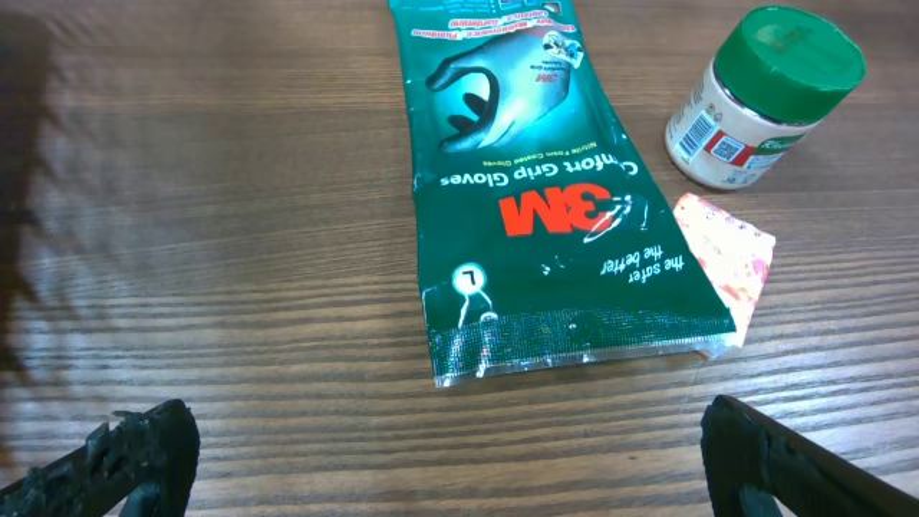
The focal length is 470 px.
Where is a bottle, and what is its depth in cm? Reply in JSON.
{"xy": [786, 66], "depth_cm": 23.1}
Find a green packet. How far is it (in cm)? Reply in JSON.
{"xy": [563, 282], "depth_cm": 22.0}
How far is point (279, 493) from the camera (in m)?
0.191
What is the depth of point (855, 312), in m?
0.264
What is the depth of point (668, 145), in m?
0.303
